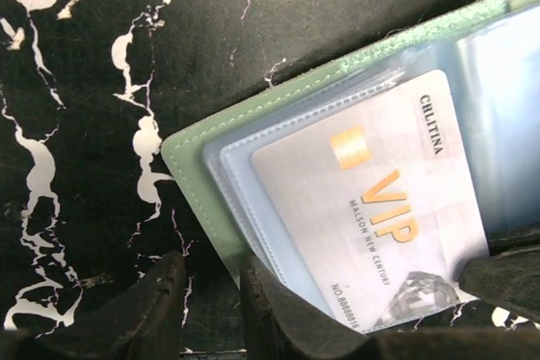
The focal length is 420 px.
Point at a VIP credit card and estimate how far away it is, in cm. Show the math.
Location: (364, 177)
Edges: (298, 248), (470, 176)
Span in the image = √((470 - 298)² + (248 - 176)²) = 186 px
Actual span ≈ 5.4 cm
Distance = focal length × actual span / span in the image = 420 × 5.4 / 186 = 12.2 cm
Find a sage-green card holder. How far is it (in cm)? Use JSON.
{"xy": [183, 147], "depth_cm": 12.7}
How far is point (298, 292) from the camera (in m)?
0.143
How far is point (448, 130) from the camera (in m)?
0.112
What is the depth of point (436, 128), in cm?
11.1
